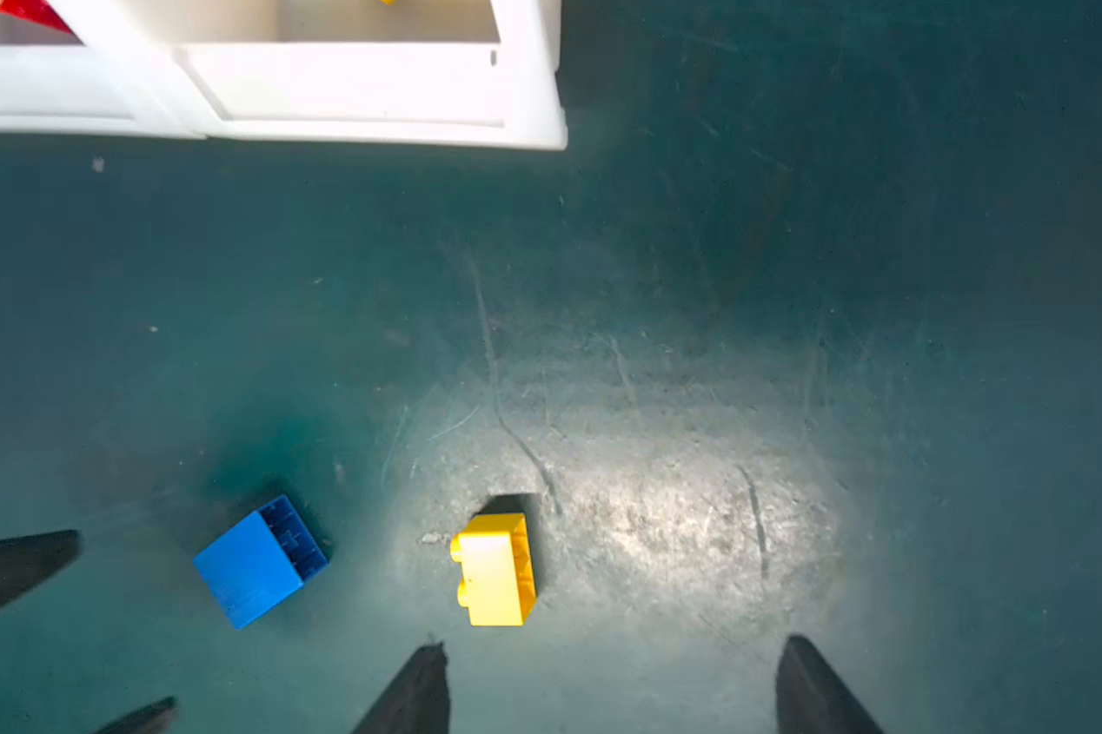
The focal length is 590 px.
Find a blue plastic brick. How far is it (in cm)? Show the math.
Location: (262, 560)
Opposite edges: (235, 526), (285, 598)
Size in pixels = √((285 − 235)² + (598 − 526)²) = 88 px
Real size ≈ 3.2 cm
Depth = focal length × real size / size in pixels = 590 × 3.2 / 88 = 21.5 cm
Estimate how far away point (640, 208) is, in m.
0.190
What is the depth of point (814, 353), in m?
0.186
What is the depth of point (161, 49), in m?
0.160
